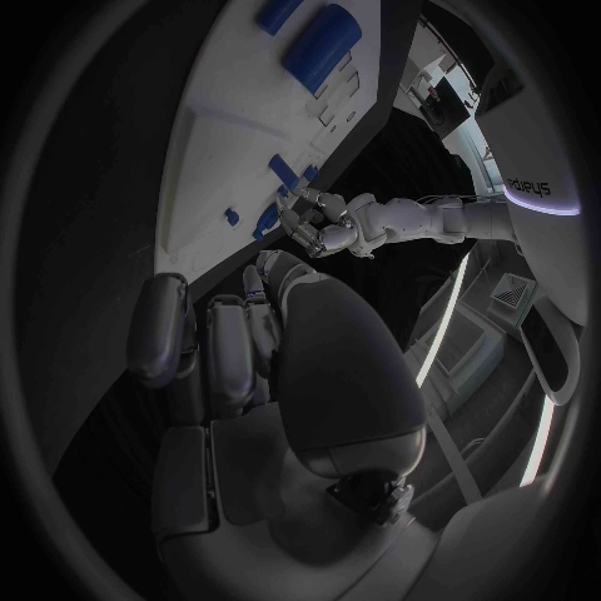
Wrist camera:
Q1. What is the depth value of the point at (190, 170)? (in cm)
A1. Its depth is about 8.9 centimeters.

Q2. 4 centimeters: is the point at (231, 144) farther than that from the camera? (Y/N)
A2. Y.

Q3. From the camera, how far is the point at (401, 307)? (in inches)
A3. I'd estimate 48.4 inches.

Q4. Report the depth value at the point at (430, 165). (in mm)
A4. About 1028 millimeters.

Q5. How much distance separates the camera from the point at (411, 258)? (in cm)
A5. I'd say 112.6 centimeters.

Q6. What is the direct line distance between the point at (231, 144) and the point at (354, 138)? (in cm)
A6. Around 46.0 centimeters, point to point.

